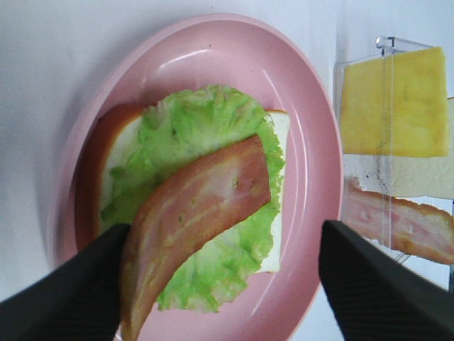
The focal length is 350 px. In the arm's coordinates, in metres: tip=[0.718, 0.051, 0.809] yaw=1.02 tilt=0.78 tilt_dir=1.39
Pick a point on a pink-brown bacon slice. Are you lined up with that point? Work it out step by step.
Pink-brown bacon slice: at (202, 193)
Going straight down, the gripper lands at: (188, 231)
Error right in the image ≈ 0.009 m
Error up in the image ≈ 0.014 m
Image right, in the arm's axes = (cos(yaw), sin(yaw)) = (cos(1.02), sin(1.02)) = (0.523, 0.852)
Image up, in the arm's axes = (-sin(yaw), cos(yaw)) = (-0.852, 0.523)
Move = error right * image right + error up * image up = 0.009 * (0.523, 0.852) + 0.014 * (-0.852, 0.523) = (-0.007, 0.015) m
Goal = tip + move = (0.718, 0.051) + (-0.007, 0.015) = (0.711, 0.066) m
Distance to move = sqrt((-0.007)^2 + 0.015^2) = 0.017 m
Lined up (within 0.02 m)? 0.017 < 0.02, so yes
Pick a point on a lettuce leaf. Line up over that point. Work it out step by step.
Lettuce leaf: at (189, 124)
Going straight down, the gripper lands at: (188, 231)
Error right in the image ≈ 0.022 m
Error up in the image ≈ 0.041 m
Image right, in the arm's axes = (cos(yaw), sin(yaw)) = (cos(1.02), sin(1.02)) = (0.523, 0.852)
Image up, in the arm's axes = (-sin(yaw), cos(yaw)) = (-0.852, 0.523)
Move = error right * image right + error up * image up = 0.022 * (0.523, 0.852) + 0.041 * (-0.852, 0.523) = (-0.023, 0.040) m
Goal = tip + move = (0.718, 0.051) + (-0.023, 0.040) = (0.695, 0.091) m
Distance to move = sqrt((-0.023)^2 + 0.040^2) = 0.046 m
Lined up already (within 0.02 m)? 0.046 >= 0.02, so no
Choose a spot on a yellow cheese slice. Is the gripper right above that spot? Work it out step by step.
Yellow cheese slice: at (394, 106)
Going straight down, the gripper lands at: (188, 231)
Error right in the image ≈ 0.210 m
Error up in the image ≈ 0.055 m
Image right, in the arm's axes = (cos(yaw), sin(yaw)) = (cos(1.02), sin(1.02)) = (0.523, 0.852)
Image up, in the arm's axes = (-sin(yaw), cos(yaw)) = (-0.852, 0.523)
Move = error right * image right + error up * image up = 0.210 * (0.523, 0.852) + 0.055 * (-0.852, 0.523) = (0.063, 0.208) m
Goal = tip + move = (0.718, 0.051) + (0.063, 0.208) = (0.781, 0.259) m
Distance to move = sqrt(0.063^2 + 0.208^2) = 0.217 m
Lined up (within 0.02 m)? 0.217 >= 0.02, so no
